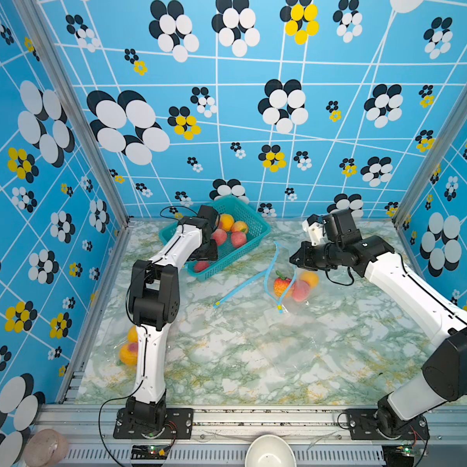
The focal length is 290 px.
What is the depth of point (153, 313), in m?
0.593
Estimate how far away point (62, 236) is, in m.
0.869
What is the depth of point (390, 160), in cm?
104.6
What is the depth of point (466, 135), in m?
0.896
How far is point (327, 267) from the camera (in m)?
0.709
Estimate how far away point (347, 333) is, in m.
0.911
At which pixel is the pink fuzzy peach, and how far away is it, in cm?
(302, 290), 87.9 cm
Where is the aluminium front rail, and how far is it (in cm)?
(223, 433), 74.4 cm
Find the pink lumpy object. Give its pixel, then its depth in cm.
(46, 446), 71.1 cm
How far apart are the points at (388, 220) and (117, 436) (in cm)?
123.9
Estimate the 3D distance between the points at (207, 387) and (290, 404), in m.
0.235
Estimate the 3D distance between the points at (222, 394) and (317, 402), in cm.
26.2
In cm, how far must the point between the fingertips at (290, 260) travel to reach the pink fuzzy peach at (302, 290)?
12.2
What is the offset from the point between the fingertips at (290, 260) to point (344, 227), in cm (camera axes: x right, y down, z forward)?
8.9, -8.2, -18.9
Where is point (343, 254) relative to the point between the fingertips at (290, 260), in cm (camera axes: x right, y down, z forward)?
7.7, -2.3, -21.8
